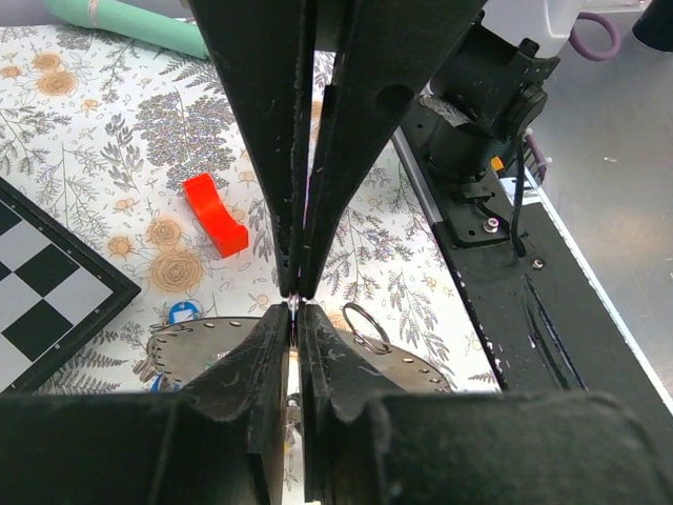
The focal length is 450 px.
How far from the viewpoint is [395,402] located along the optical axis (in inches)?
1.30

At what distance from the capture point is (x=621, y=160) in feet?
1.712

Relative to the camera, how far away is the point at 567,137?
530mm

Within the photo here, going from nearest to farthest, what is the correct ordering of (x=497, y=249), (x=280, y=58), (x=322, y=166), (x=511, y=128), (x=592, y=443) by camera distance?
1. (x=592, y=443)
2. (x=280, y=58)
3. (x=322, y=166)
4. (x=511, y=128)
5. (x=497, y=249)

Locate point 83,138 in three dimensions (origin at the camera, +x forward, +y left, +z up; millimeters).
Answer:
(433, 254, 114)

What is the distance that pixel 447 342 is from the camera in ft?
1.227

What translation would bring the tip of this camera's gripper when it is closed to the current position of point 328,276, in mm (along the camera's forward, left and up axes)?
(242, -6, 0)

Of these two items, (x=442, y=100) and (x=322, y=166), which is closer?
(x=322, y=166)

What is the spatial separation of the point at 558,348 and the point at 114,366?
0.352m

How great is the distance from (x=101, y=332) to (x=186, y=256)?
0.091m

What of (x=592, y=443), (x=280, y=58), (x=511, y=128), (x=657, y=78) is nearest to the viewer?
(x=592, y=443)

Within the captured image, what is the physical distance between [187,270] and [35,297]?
0.114m

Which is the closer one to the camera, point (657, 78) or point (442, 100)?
point (442, 100)

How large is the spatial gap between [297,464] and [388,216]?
23.4cm

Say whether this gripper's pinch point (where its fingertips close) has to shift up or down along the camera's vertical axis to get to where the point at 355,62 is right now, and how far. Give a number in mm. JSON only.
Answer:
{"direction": "up", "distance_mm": 55}

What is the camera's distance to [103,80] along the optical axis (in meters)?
0.481

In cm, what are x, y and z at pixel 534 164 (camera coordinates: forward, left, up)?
(49.7, -20.9, 9.3)

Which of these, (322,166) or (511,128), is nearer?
(322,166)

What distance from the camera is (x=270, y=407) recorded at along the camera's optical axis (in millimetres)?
77

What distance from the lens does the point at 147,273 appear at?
1.201 feet

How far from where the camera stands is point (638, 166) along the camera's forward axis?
0.520 metres

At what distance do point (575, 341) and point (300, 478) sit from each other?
0.825ft

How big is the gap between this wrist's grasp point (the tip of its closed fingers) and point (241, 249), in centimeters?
25.2

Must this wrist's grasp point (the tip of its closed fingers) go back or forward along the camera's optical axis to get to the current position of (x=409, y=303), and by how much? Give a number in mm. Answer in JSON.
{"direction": "forward", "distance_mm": 240}

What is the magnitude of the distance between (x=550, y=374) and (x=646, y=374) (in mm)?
80

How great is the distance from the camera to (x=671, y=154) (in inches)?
21.24

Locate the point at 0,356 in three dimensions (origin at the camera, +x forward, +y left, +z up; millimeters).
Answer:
(293, 233, -72)
